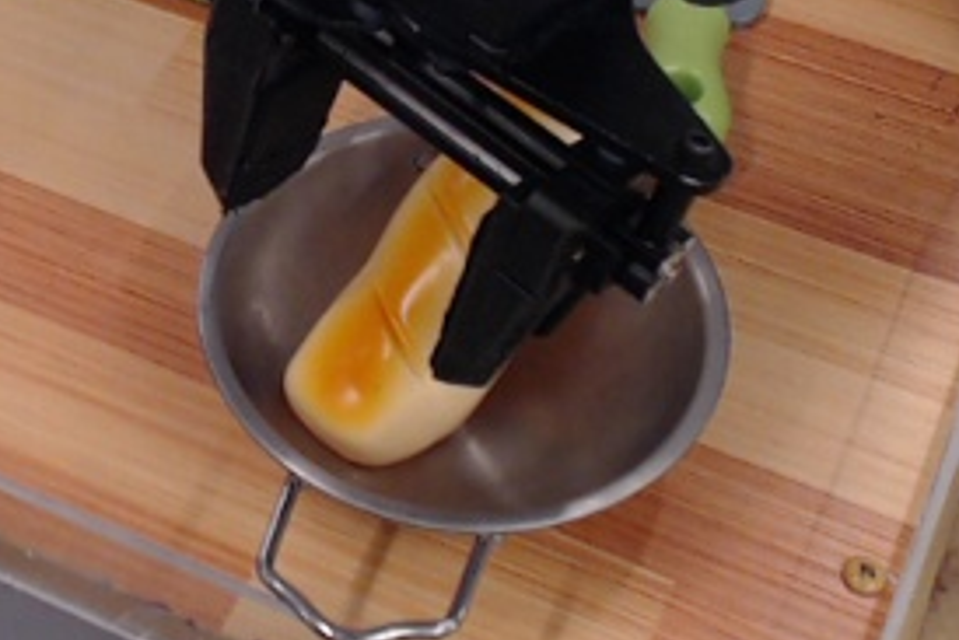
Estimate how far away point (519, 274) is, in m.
0.347
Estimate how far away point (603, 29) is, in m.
0.350
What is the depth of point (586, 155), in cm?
34.3
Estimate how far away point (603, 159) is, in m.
0.343
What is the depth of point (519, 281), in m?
0.347
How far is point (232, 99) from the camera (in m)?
0.378
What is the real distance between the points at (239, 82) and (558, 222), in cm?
6.7
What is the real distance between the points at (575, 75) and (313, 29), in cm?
5.2
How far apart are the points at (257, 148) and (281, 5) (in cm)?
3.5
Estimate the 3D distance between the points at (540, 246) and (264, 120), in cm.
6.4
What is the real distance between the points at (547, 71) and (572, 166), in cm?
1.6
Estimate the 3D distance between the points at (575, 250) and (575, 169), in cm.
1.3
